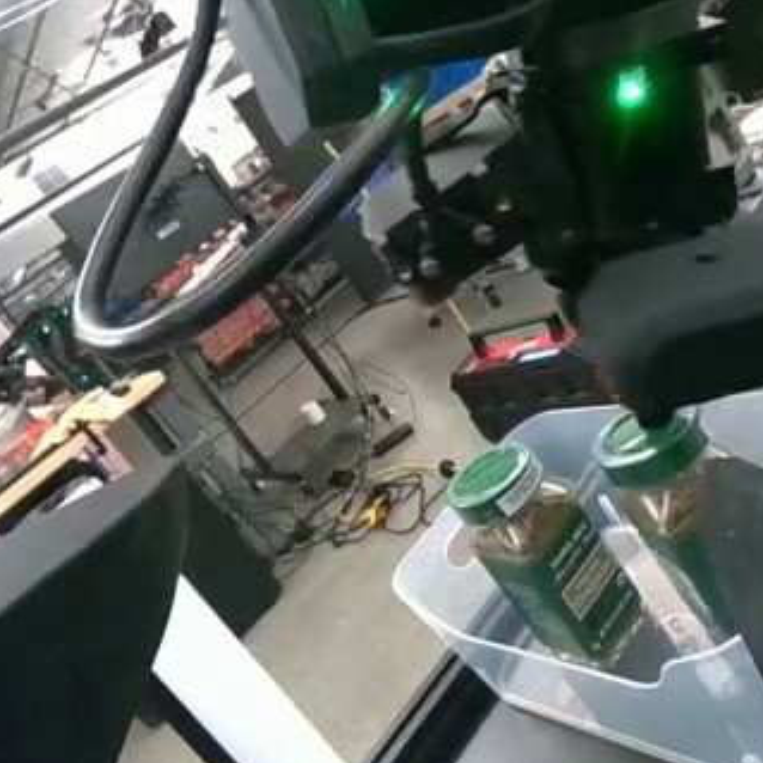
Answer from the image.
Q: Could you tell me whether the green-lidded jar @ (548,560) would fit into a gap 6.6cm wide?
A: yes
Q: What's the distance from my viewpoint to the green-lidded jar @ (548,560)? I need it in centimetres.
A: 34.3cm
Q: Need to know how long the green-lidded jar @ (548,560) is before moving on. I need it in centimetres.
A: 11.2cm
